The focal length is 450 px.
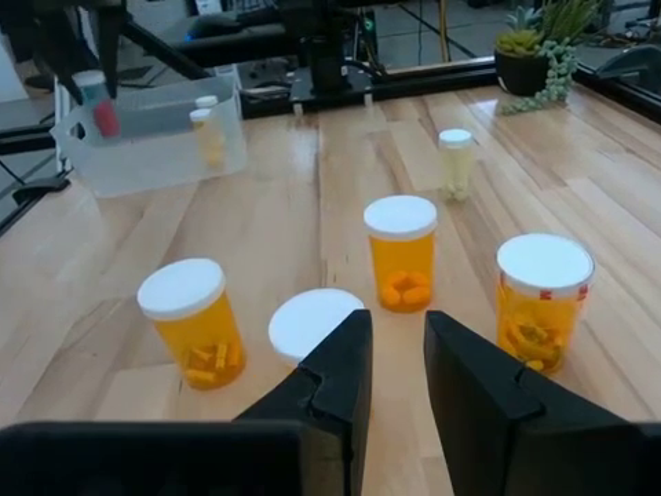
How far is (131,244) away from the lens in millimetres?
426

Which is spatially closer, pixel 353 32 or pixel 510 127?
pixel 510 127

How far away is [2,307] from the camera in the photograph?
0.365m

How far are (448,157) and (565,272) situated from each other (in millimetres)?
200

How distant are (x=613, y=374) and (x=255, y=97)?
0.638m

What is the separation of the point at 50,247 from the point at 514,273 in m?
0.431

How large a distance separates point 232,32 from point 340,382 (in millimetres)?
1209

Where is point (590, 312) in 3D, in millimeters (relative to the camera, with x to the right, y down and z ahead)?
(165, 41, 273)

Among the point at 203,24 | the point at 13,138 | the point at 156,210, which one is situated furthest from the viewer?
the point at 203,24

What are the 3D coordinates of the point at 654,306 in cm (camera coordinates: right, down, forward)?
(20.6, 3.7, 26.9)

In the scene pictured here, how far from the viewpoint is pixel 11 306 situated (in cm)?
36.5

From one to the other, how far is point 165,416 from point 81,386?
63 mm

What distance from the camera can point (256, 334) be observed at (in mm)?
296

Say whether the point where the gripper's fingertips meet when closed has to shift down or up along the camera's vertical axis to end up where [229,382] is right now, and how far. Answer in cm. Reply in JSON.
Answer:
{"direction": "down", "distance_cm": 6.1}

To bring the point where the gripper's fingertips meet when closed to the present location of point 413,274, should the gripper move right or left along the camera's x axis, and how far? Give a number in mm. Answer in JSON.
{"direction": "right", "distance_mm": 36}

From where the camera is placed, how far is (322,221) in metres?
0.415

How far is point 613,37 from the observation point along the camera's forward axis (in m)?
4.143

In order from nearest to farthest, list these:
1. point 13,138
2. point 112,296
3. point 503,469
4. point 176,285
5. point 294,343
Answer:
point 503,469 → point 294,343 → point 176,285 → point 112,296 → point 13,138

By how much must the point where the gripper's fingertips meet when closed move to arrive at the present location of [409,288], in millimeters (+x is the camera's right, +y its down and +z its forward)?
(34, 7, 179)

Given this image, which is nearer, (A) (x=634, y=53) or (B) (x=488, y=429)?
(B) (x=488, y=429)

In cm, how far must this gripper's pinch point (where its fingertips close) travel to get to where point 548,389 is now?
4.6

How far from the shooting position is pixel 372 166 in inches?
19.79

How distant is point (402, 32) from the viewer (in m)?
4.415

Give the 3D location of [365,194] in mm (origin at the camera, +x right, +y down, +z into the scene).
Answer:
(36, -53, 448)

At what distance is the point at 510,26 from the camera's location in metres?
0.668

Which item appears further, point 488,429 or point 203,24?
point 203,24

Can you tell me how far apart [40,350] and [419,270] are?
26.1 centimetres
